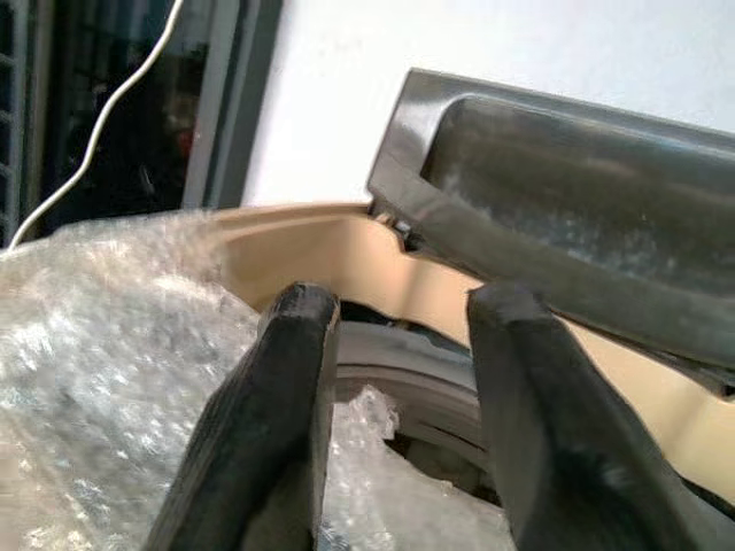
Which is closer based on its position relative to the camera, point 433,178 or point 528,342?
point 528,342

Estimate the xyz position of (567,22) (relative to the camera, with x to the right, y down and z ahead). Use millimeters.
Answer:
(236, -291, 544)

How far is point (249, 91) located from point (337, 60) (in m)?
0.157

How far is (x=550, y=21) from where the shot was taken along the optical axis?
1.817 ft

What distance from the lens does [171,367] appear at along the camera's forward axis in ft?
0.549

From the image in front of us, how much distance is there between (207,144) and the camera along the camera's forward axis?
763 millimetres

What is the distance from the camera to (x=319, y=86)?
70.6 cm

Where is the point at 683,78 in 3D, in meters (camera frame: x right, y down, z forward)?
(0.336, -0.203, 0.492)

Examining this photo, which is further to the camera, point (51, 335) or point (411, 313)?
point (411, 313)

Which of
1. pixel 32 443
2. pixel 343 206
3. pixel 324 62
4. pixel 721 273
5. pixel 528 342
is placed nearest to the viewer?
pixel 528 342

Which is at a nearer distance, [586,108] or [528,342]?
[528,342]

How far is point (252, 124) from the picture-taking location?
30.39 inches

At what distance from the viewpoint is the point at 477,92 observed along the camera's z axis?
0.450m

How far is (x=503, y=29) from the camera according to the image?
0.579 metres

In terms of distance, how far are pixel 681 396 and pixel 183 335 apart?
1.144ft

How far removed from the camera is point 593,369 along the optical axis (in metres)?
0.068

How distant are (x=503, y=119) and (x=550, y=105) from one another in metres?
0.042

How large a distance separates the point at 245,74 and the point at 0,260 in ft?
1.993

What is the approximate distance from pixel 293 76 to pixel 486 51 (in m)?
0.303

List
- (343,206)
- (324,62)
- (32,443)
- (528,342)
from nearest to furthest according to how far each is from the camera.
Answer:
(528,342) → (32,443) → (343,206) → (324,62)

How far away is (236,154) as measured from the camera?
2.538 ft

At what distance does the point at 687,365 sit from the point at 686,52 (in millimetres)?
350

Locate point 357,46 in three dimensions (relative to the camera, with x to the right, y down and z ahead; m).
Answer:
(-0.014, -0.324, 0.673)
